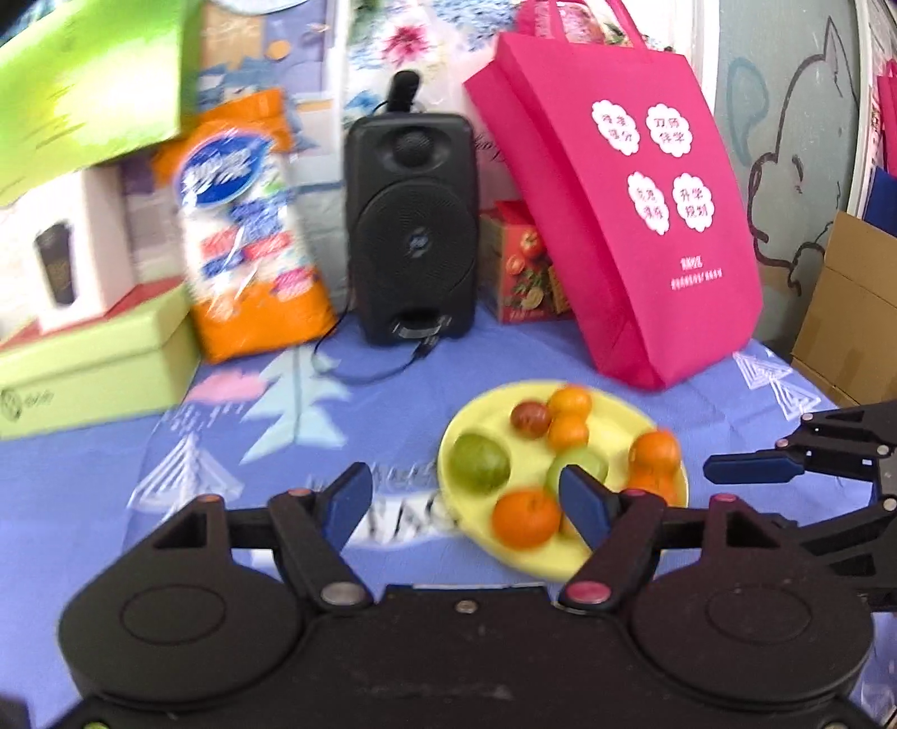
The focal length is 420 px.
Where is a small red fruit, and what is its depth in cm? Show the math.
Pixel: (528, 418)
Opposite edges: (510, 414), (549, 424)
Apparent size = √((549 - 510)² + (424 - 414)²) = 40 px
Actual size ≈ 3.1 cm
Distance from the camera = focal length · actual size / apparent size = 420 · 3.1 / 40 = 32.5 cm
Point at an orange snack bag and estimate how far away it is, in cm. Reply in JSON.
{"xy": [246, 224], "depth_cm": 34.9}
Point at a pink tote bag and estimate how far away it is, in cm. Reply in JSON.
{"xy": [616, 202], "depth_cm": 36.0}
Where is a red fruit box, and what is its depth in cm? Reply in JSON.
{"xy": [524, 263], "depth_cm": 43.3}
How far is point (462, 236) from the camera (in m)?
0.382
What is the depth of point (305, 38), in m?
0.321
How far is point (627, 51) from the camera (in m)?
0.387
